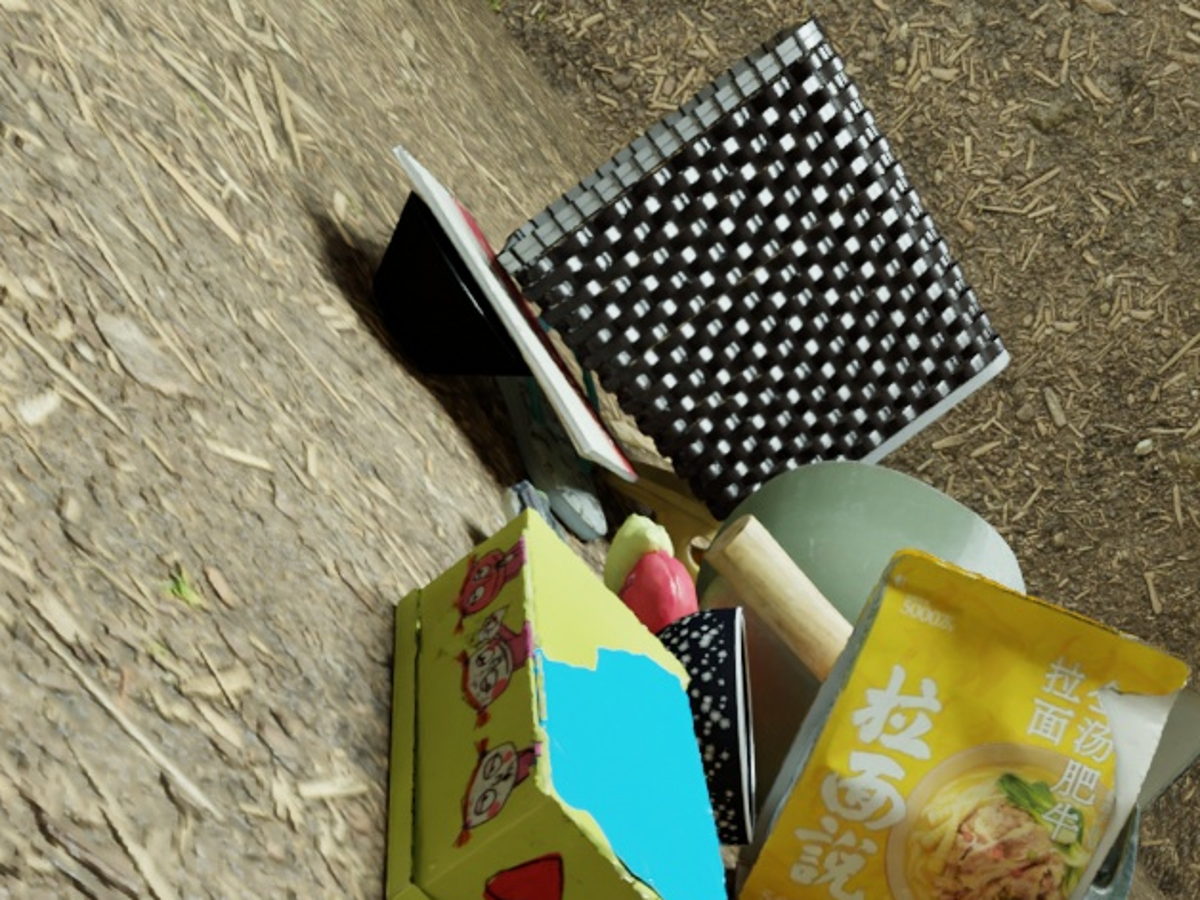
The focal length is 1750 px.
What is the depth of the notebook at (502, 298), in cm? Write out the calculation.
Edge pixels: (400, 147), (610, 472)
Physical span ≈ 23.8 cm
Span in the image = √((610 - 400)² + (472 - 147)²) = 387 px
Depth = focal length × physical span / span in the image = 1750 × 23.8 / 387 = 107.6 cm
